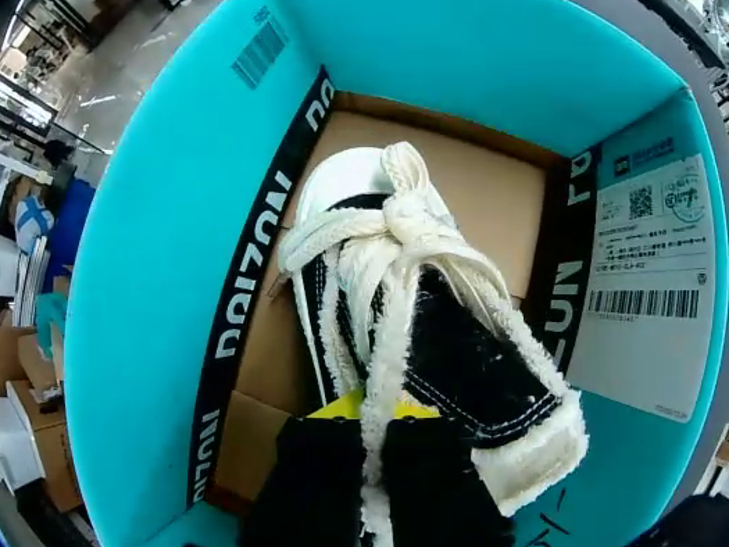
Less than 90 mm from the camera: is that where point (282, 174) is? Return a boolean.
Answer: false
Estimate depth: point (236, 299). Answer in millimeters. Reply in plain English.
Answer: Depth: 156 mm.
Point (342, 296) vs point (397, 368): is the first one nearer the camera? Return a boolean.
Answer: false
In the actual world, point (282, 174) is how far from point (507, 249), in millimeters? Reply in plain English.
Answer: 157 mm or so.
